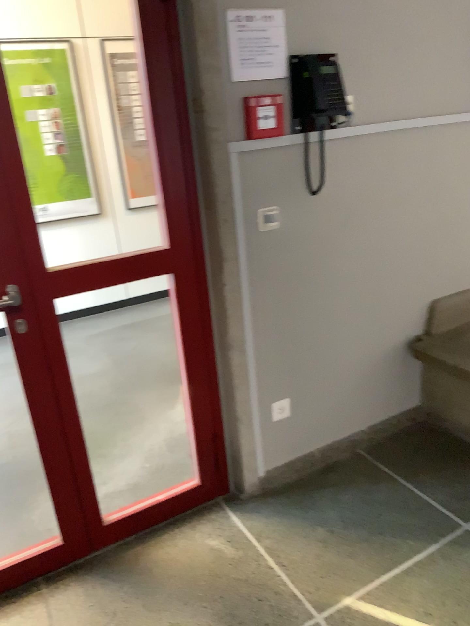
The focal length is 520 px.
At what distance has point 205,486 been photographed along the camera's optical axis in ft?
7.17

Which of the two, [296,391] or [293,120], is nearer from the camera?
[293,120]

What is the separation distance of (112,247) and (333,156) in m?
2.76

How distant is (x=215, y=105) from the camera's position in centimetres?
172

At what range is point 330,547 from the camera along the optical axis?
1915 mm

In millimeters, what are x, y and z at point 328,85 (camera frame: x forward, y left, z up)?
(1801, -316, 776)

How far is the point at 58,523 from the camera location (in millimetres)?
1911

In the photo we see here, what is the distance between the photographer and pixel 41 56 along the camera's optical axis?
12.6 feet

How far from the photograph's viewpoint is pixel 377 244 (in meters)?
2.25

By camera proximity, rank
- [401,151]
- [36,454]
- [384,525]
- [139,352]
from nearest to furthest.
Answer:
[384,525], [401,151], [36,454], [139,352]

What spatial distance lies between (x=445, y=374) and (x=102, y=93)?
10.9 feet

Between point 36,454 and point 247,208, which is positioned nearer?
point 247,208

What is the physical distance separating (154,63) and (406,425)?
6.49ft

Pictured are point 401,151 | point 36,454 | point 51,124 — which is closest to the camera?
point 401,151

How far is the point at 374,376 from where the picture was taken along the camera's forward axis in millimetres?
2459

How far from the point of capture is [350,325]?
90.4 inches

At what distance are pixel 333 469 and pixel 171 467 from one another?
0.75 m

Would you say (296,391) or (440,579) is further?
(296,391)

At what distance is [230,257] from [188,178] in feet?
1.00

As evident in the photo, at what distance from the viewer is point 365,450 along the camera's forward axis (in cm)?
244

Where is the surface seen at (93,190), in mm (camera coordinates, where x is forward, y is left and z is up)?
(4254, 1160, 979)

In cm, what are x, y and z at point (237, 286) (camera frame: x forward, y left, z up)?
(191, -1, 9)

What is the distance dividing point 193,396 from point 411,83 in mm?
1516
